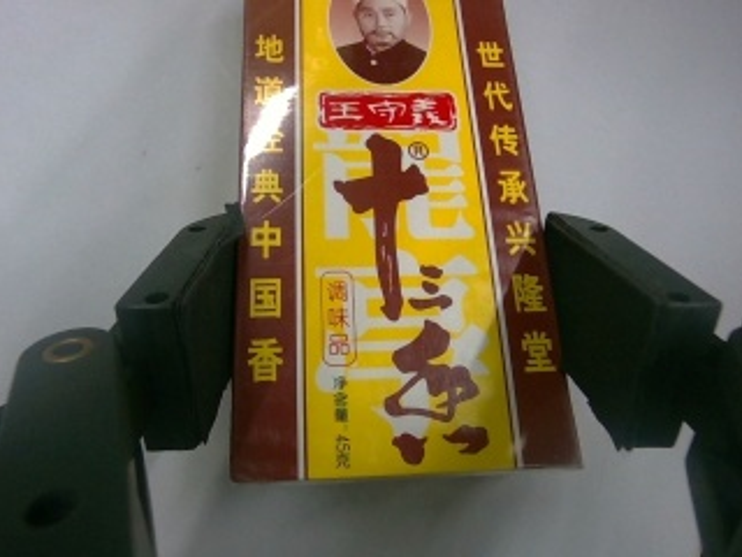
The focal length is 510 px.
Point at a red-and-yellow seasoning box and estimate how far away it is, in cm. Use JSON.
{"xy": [397, 377], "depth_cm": 8.0}
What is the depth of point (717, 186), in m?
0.147
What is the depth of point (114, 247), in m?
0.113
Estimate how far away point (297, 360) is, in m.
0.080
